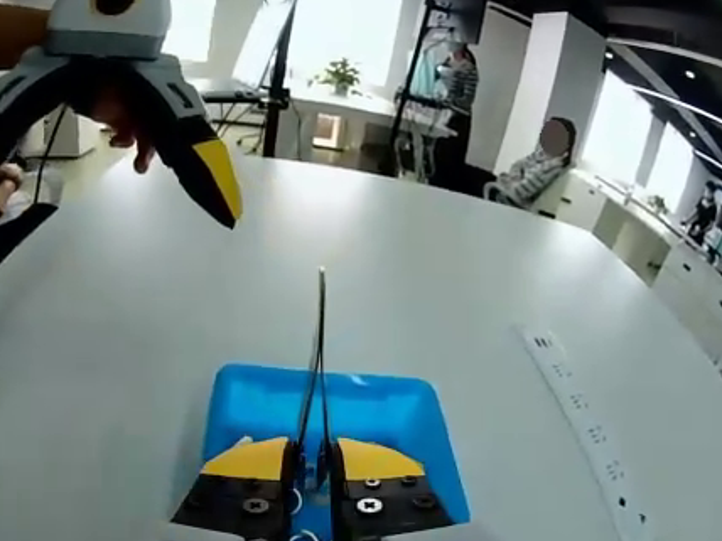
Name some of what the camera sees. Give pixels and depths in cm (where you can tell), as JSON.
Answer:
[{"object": "container", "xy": [388, 412], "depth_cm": 20.3}, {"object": "power strip", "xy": [591, 432], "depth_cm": 25.6}, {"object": "tweezers", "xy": [317, 349]}]

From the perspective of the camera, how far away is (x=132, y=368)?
0.670ft

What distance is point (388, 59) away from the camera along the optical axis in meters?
3.444

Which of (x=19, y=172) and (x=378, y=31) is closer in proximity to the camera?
(x=19, y=172)

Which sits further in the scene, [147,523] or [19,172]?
[19,172]

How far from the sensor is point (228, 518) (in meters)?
0.059

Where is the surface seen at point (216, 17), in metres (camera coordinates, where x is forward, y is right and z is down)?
(2.954, -1.468, -2.815)

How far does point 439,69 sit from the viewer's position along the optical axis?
1651mm

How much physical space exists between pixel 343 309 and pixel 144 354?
178mm

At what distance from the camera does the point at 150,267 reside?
301 millimetres

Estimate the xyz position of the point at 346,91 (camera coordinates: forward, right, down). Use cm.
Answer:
(277.1, -8.6, -152.3)

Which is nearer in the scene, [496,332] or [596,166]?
[496,332]

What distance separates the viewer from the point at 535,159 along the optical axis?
182.1 cm

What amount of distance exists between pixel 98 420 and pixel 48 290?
160 mm

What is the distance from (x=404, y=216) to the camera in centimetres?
56.0

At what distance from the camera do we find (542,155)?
178.8 centimetres

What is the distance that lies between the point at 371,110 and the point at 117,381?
212.0cm

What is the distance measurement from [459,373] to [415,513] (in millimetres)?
236
